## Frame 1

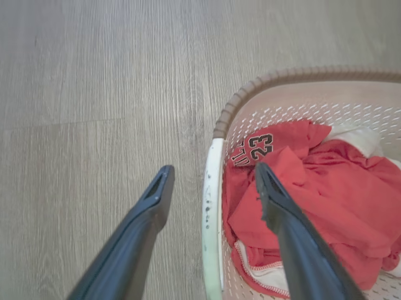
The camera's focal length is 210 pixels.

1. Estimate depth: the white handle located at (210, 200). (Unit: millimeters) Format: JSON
{"answer_mm": 150}
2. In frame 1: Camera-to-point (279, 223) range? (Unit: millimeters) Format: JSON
{"answer_mm": 76}
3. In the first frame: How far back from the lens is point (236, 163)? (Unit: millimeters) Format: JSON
{"answer_mm": 266}
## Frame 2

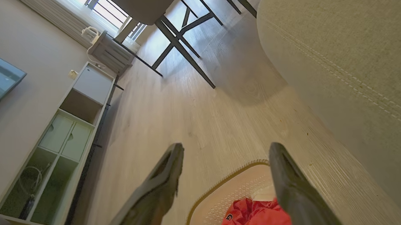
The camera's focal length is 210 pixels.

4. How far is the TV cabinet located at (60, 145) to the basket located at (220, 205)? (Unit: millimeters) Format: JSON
{"answer_mm": 1593}
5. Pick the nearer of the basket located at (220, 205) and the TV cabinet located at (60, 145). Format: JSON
{"answer": "basket"}
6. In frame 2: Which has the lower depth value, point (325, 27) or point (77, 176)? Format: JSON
{"answer": "point (325, 27)"}
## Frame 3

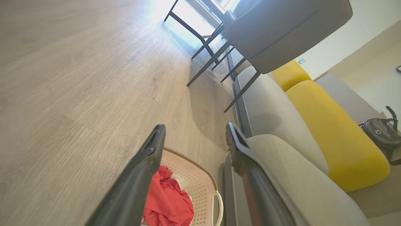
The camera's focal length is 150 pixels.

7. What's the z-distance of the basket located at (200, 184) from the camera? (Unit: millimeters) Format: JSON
{"answer_mm": 557}
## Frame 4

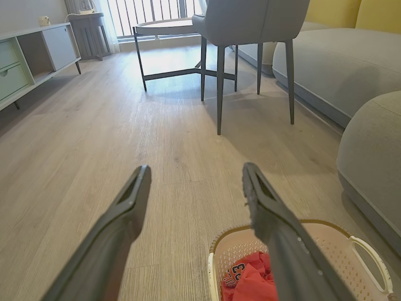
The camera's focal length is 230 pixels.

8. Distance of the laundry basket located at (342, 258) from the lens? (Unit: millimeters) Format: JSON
{"answer_mm": 476}
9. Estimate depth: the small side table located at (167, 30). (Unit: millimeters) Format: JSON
{"answer_mm": 1376}
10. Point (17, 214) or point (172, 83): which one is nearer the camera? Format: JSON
{"answer": "point (17, 214)"}
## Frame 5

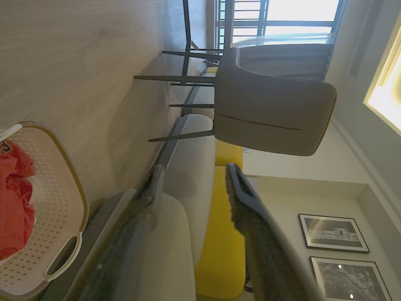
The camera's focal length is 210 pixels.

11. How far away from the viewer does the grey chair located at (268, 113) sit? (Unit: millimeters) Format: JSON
{"answer_mm": 957}
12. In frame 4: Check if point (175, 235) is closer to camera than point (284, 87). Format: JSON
{"answer": true}
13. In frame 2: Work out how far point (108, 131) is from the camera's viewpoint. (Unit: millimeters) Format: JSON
{"answer_mm": 2376}
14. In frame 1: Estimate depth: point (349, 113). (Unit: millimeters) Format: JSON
{"answer_mm": 228}
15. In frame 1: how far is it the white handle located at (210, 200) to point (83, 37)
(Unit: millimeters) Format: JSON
{"answer_mm": 370}
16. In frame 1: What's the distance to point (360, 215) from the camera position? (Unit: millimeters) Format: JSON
{"answer_mm": 223}
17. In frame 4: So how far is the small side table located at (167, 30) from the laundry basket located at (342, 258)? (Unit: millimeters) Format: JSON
{"answer_mm": 1407}
